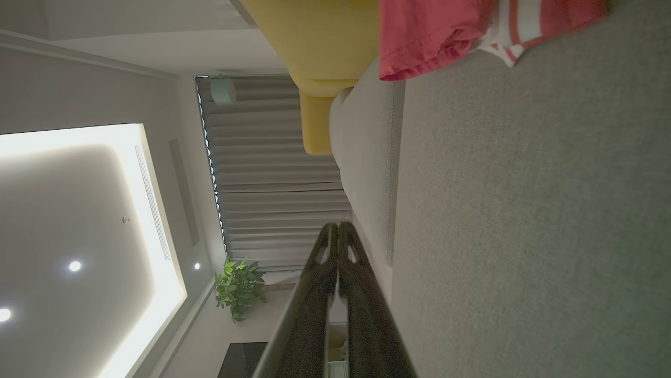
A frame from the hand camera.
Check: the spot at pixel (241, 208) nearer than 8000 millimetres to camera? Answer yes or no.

yes

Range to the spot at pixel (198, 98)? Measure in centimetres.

approx. 332.5 centimetres

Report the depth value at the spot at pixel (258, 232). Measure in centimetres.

approx. 410.4 centimetres

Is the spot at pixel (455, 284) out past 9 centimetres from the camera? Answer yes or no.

yes

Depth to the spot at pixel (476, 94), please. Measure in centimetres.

approx. 17.6 centimetres

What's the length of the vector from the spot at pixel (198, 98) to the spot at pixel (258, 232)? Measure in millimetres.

approx. 2042 millimetres

